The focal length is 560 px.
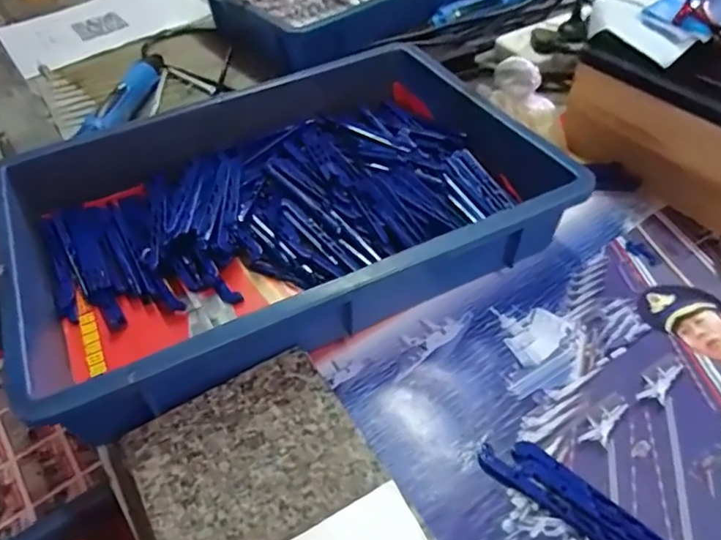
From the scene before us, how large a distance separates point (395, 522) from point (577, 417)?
0.15m

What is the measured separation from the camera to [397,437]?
1.233ft

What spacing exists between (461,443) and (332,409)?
0.289ft

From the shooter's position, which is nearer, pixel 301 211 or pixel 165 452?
pixel 165 452

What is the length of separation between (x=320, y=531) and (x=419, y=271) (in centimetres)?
17.8

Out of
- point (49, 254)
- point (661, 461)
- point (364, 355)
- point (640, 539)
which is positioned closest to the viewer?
point (640, 539)

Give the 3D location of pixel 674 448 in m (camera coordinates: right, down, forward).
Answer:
(0.199, 0.114, 0.369)

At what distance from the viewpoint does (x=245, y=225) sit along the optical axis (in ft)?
1.62

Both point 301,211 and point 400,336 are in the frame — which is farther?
point 301,211

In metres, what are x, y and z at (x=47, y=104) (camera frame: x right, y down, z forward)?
(-0.410, -0.218, 0.707)

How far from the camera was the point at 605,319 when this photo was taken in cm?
44.0

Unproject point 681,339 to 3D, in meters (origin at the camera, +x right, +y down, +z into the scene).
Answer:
(0.235, 0.051, 0.427)

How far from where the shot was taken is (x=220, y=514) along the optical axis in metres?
0.32

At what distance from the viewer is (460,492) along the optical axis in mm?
351

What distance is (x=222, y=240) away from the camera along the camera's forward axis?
18.27 inches

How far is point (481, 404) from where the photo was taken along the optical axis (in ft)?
1.29

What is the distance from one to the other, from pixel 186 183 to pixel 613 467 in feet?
1.35

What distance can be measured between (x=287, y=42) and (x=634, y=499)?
58.1 centimetres

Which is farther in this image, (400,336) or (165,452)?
(400,336)

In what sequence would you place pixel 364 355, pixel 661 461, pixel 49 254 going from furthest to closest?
1. pixel 49 254
2. pixel 364 355
3. pixel 661 461

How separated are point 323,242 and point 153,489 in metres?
0.23

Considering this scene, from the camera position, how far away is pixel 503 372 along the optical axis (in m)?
0.41

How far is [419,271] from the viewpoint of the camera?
394mm
